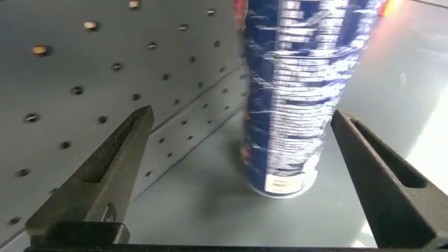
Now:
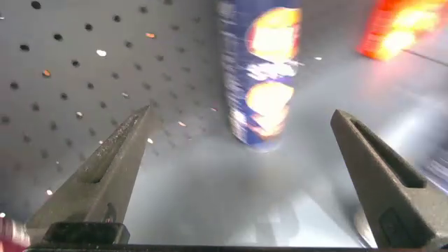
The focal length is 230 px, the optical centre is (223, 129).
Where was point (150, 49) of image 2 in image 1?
[11, 28]
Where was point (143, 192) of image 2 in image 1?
out of view
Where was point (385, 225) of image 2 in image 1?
on the gripper
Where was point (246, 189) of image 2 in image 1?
out of view
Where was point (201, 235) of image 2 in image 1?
out of view
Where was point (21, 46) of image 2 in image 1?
out of view
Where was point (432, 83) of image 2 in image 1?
out of view
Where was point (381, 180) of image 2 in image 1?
on the gripper
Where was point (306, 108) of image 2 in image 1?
hidden
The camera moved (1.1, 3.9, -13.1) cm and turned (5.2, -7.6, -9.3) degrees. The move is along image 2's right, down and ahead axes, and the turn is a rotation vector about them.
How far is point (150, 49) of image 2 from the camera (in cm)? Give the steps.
In image 1: (11, 28)
Lens distortion: small
Without the rotation = (11, 28) rotated by (-5.2, 7.6, 9.3) degrees = (82, 34)
Parallax in x = 82 - 150 = -68 px
Pixels from centre = 82 - 223 = -141 px
Depth = (focal length · move right - pixels from centre · move ahead) / parallax = (230 · 1.1 - (-141) · (-13.1)) / (-68) = (253 - 1847.1) / (-68) = -1594.1 / (-68) = 23.4 cm
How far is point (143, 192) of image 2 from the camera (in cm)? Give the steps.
In image 1: out of view, so can't triangulate
Depth ≈ 29.3 cm
